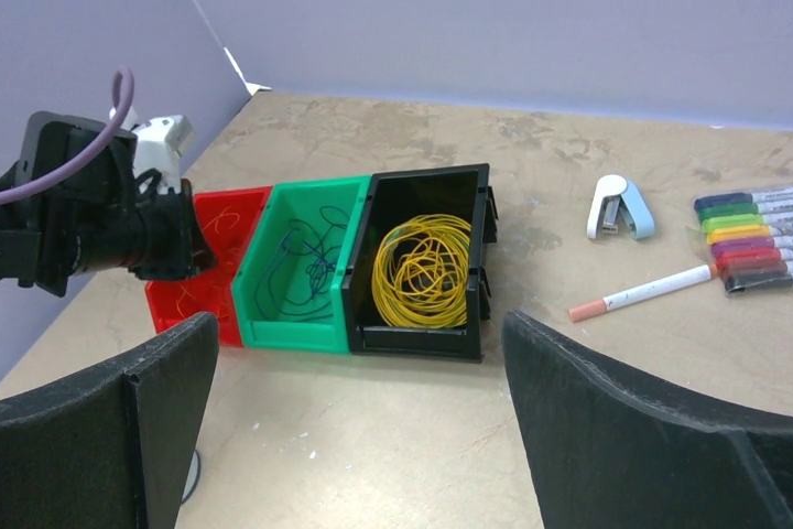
(1) In this wrist-cam shot, is the black bin located at (449, 190) on the left or the right side of the fingers?
Solution: right
(2) Tell me the gap between the fingertips and the marker pen located at (788, 241). In cm, please.
Solution: 41.6
(3) What distance along the pointing axis separates the jaws from the black bin located at (449, 190)? In cm, please.
Solution: 28.2
